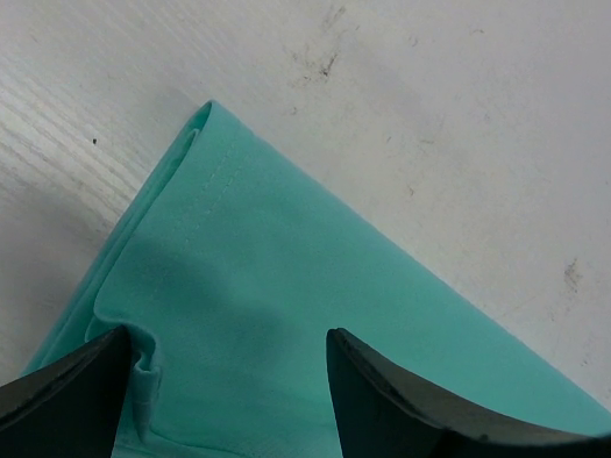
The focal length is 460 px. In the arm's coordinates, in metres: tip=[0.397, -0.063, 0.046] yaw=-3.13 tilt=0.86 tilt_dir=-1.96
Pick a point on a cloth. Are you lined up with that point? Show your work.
Cloth: at (229, 267)
Going straight down, the gripper lands at: (198, 319)
Error right in the picture ≈ 0.011 m
Error up in the picture ≈ 0.020 m
Picture right, in the arm's axes = (cos(yaw), sin(yaw)) = (cos(-3.13), sin(-3.13)) = (-1.000, -0.012)
Picture up, in the arm's axes = (-sin(yaw), cos(yaw)) = (0.012, -1.000)
Move = error right · picture right + error up · picture up = 0.011 · (-1.000, -0.012) + 0.020 · (0.012, -1.000) = (-0.011, -0.020) m
Goal = tip + move = (0.397, -0.063) + (-0.011, -0.020) = (0.386, -0.083) m
Length of the move = √((-0.011)² + (-0.020)²) = 0.023 m
Lined up (within 0.02 m)? 0.023 ≥ 0.02, so no
